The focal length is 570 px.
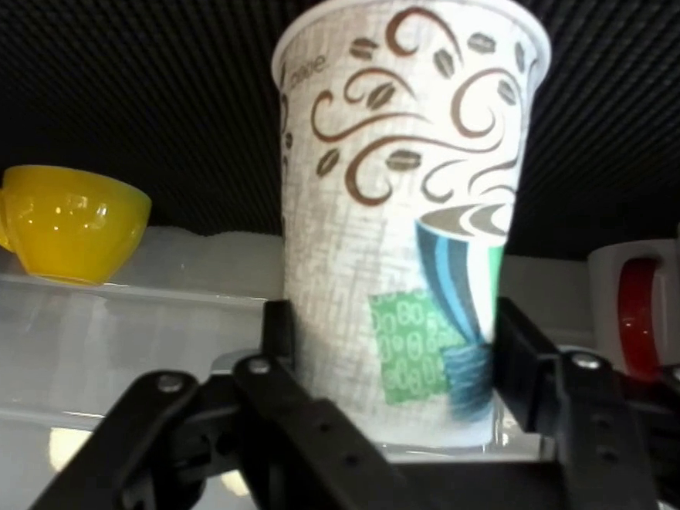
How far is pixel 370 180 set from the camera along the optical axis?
0.463 feet

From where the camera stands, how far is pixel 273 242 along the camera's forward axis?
17.77 inches

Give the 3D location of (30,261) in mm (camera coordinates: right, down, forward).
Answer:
(-199, 4, 348)

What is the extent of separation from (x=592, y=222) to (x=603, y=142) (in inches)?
4.44

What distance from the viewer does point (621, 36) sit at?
0.166 meters

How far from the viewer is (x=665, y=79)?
18.6 centimetres

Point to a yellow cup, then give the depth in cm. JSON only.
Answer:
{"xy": [77, 221], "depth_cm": 34.0}

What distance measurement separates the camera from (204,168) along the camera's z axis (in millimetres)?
302

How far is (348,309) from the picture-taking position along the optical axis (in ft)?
0.471

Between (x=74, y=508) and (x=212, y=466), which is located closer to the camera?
(x=74, y=508)

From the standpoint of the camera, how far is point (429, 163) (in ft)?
0.459

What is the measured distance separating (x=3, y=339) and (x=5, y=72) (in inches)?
11.85

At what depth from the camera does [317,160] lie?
0.148 metres

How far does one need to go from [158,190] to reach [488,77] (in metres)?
0.255

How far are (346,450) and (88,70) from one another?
179 mm

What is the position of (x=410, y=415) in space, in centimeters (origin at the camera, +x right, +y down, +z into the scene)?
(1.7, 4.0, 14.2)

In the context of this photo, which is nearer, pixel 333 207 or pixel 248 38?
pixel 333 207

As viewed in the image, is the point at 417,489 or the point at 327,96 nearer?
the point at 417,489
